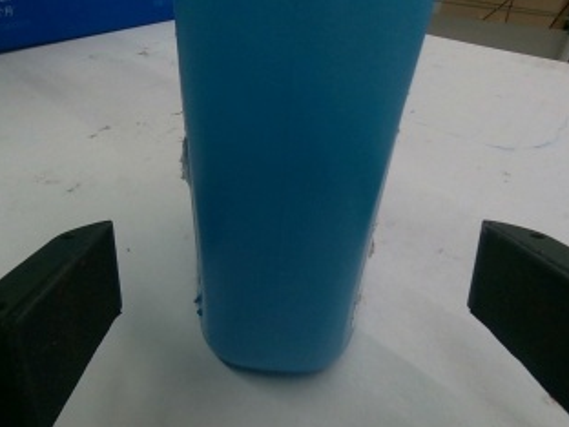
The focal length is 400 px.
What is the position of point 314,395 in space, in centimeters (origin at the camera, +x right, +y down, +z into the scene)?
(0.8, 4.9, 10.7)

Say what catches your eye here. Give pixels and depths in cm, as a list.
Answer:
- bottle (296, 179): 7.4 cm

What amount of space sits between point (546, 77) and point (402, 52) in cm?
32.8

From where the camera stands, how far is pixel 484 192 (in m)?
0.190

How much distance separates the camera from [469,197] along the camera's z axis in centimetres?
18.6

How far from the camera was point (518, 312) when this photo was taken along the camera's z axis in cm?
8.3

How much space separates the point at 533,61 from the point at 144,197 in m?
0.356

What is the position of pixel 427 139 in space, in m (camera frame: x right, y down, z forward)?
(0.080, -0.042, 0.229)

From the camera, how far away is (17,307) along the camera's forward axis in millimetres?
57

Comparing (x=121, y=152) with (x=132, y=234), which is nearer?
(x=132, y=234)

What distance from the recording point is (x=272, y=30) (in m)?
0.060

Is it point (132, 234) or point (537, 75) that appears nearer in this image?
point (132, 234)

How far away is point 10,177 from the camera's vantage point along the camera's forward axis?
0.582 ft

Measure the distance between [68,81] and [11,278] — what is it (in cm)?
26.0

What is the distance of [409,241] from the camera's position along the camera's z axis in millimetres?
159

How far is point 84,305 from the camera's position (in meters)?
0.075

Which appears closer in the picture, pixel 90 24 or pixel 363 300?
pixel 363 300

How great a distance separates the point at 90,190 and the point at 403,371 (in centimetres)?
14.5
